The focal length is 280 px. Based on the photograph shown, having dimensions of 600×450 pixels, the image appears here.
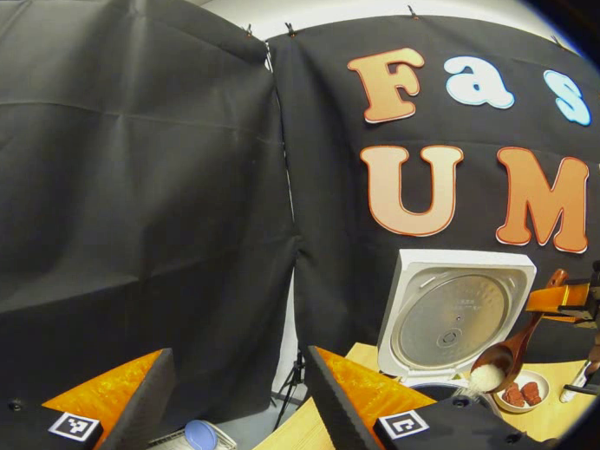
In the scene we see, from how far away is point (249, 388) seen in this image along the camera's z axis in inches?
38.60

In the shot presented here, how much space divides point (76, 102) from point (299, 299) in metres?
1.04

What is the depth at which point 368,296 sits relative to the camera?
958mm

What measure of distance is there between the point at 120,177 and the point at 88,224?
12.2cm

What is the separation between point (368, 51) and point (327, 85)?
23.4 cm

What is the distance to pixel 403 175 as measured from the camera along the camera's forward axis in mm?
831

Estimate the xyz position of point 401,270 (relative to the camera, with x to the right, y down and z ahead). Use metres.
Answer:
(0.136, 0.064, 0.344)

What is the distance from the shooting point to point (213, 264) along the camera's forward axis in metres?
0.68

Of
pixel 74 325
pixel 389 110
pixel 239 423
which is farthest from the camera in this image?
pixel 239 423

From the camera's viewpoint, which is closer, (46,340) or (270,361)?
(46,340)

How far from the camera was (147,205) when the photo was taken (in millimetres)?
486

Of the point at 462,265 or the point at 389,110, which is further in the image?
the point at 389,110

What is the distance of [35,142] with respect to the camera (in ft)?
0.87

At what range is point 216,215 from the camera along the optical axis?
683 mm

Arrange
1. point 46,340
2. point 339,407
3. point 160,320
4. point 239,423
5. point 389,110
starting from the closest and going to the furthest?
point 339,407 < point 46,340 < point 160,320 < point 389,110 < point 239,423

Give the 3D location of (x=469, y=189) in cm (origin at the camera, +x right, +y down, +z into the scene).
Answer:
(51.2, -12.2, 70.8)

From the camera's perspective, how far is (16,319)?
0.745 ft

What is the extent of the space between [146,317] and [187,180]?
0.36 metres

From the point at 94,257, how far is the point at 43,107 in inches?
12.63

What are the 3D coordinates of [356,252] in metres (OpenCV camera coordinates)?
(0.209, 0.111, 0.988)

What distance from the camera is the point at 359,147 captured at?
2.990ft

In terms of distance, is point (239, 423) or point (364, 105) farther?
point (239, 423)

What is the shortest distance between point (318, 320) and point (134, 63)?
114.5 centimetres
